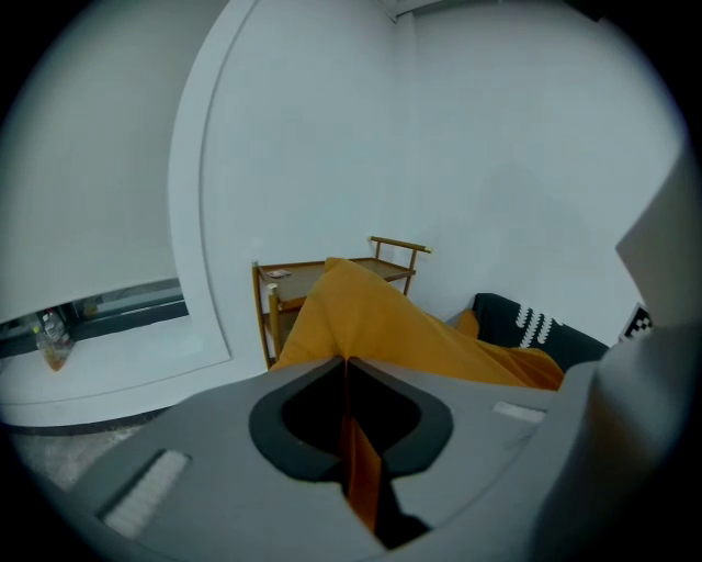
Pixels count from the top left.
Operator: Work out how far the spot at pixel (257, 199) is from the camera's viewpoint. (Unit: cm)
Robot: approximately 50.2 cm
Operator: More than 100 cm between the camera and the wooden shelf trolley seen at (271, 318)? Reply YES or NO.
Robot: NO
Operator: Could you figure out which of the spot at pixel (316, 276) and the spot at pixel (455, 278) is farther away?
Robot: the spot at pixel (455, 278)
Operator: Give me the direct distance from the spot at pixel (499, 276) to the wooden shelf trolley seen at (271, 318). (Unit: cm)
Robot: approximately 96.3 cm
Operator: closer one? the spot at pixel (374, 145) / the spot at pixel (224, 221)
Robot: the spot at pixel (224, 221)
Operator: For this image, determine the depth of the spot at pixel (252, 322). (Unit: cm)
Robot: approximately 62.2 cm
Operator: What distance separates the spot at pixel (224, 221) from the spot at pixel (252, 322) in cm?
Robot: approximately 41.0 cm
